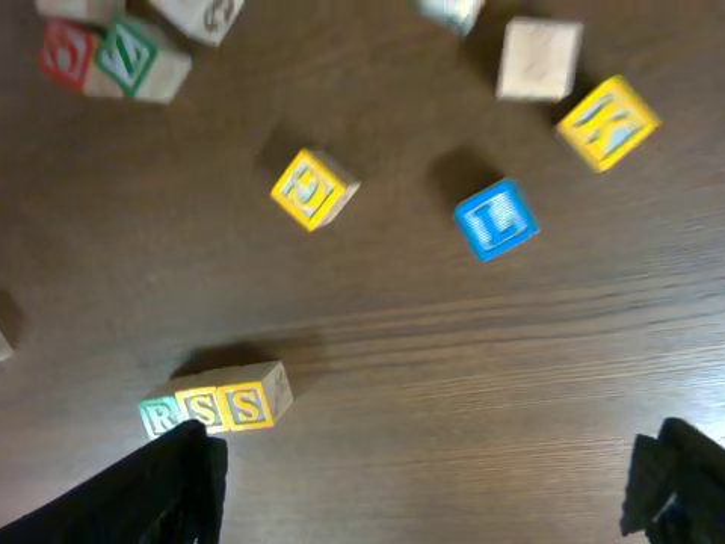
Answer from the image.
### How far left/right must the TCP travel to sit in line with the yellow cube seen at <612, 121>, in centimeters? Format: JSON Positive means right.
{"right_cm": 9.3}

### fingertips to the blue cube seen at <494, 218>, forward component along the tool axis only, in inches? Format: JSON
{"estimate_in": 6.2}

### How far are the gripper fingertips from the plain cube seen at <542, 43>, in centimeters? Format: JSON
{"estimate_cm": 19.3}

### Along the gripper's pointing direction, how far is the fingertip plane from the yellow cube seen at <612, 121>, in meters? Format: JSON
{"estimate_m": 0.156}

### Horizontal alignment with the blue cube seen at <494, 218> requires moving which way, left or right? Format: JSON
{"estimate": "right"}

